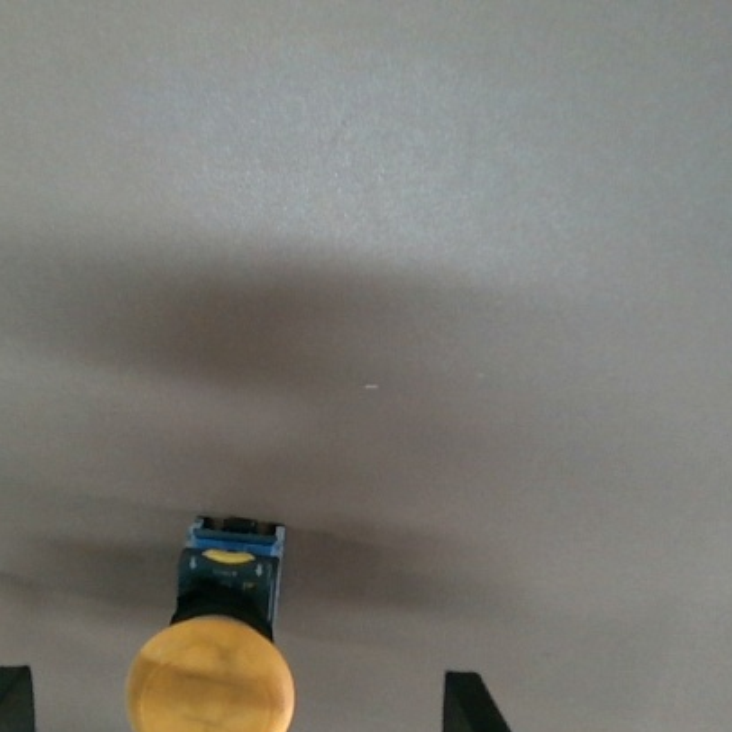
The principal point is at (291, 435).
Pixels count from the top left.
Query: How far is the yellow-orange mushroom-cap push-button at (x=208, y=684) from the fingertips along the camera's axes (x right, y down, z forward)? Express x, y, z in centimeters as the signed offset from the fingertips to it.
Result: (-0.8, -0.4, -0.8)
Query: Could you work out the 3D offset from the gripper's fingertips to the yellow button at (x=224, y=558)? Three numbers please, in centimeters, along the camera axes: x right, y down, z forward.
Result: (-0.8, -2.6, 3.1)
